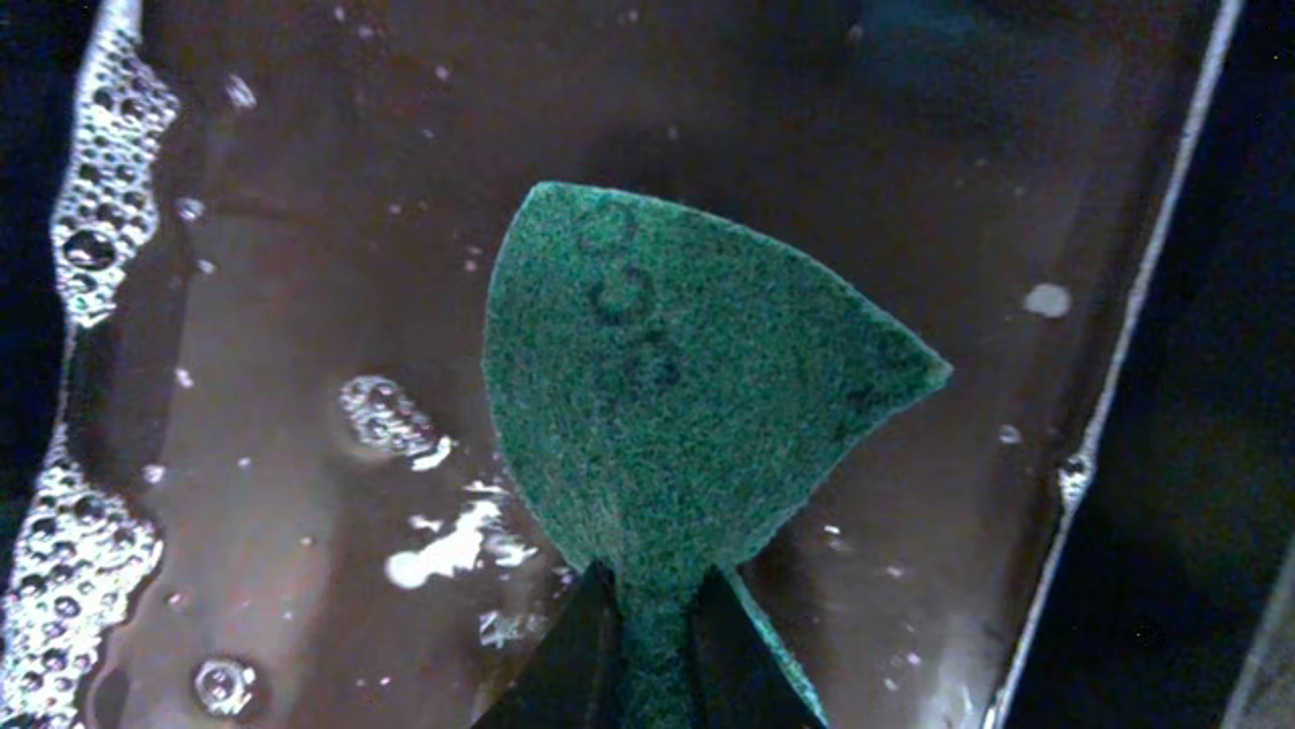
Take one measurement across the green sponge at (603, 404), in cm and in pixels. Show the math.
True span ~ 5.2 cm
Edges: (486, 317), (775, 532)
Span in pixels = sqrt((775 - 486)**2 + (532 - 317)**2) = 360 px
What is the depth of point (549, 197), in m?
0.092
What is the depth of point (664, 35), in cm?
11.0
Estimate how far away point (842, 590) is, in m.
0.122
